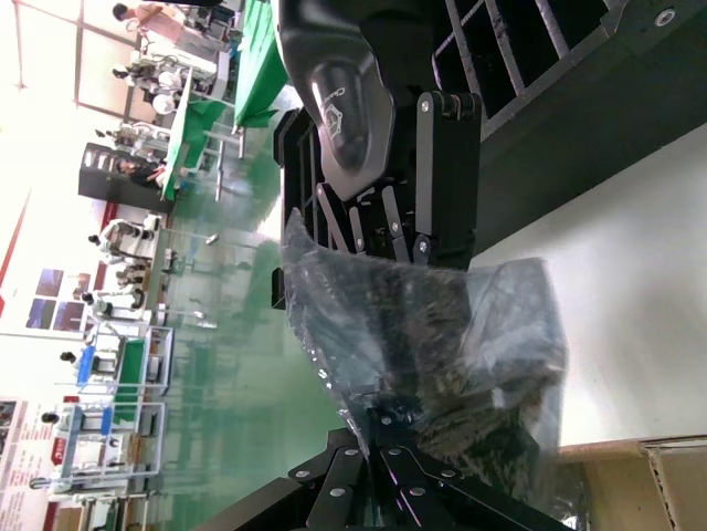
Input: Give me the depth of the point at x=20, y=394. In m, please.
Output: The camera is 6.687 metres from the point at x=20, y=394.
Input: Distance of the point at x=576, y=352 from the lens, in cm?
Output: The point at x=576, y=352 sits about 39.8 centimetres away.
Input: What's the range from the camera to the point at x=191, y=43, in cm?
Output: Estimated at 556.2 centimetres.
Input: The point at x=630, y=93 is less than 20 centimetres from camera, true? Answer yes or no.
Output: No
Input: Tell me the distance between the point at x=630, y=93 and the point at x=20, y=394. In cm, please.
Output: approx 860.3 centimetres
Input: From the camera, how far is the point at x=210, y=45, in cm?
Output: Its depth is about 562.6 centimetres.
